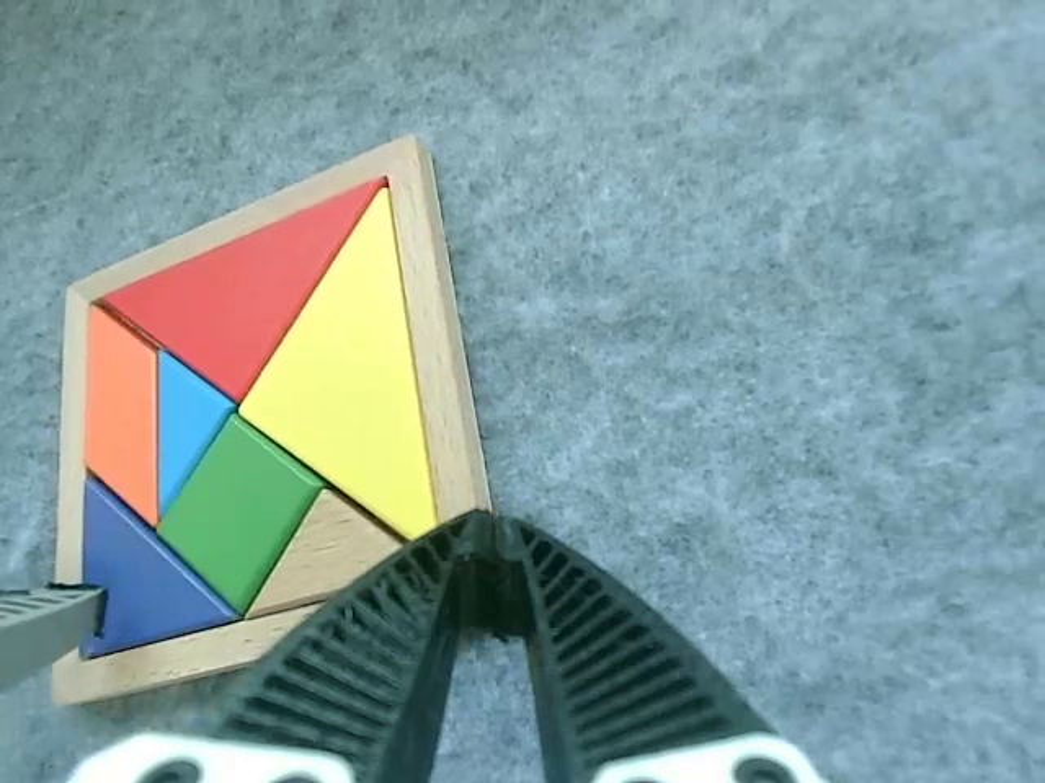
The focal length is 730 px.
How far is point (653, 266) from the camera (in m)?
0.164
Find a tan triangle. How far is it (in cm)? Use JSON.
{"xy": [335, 545], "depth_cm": 16.1}
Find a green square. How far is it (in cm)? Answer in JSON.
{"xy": [240, 506], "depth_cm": 17.2}
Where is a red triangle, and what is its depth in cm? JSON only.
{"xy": [222, 305], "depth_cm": 19.2}
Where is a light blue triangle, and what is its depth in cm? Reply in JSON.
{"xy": [193, 408], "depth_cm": 18.6}
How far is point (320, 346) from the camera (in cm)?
17.8
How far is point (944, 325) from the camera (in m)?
0.140
